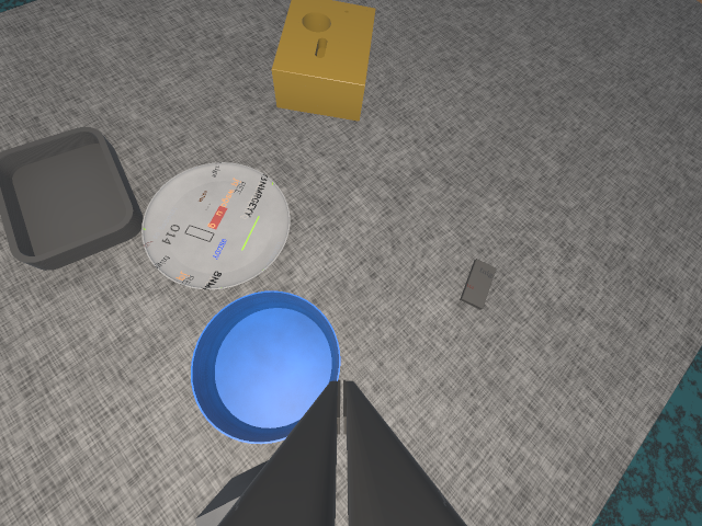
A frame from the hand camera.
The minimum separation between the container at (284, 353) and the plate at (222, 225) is 0.034 m.
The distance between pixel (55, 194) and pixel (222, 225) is 0.211 m.
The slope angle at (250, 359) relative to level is 0°.
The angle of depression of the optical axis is 69°.
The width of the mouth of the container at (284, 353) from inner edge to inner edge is 0.137 m.
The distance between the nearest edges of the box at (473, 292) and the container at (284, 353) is 0.173 m.
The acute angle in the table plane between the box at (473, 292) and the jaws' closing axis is 64°.
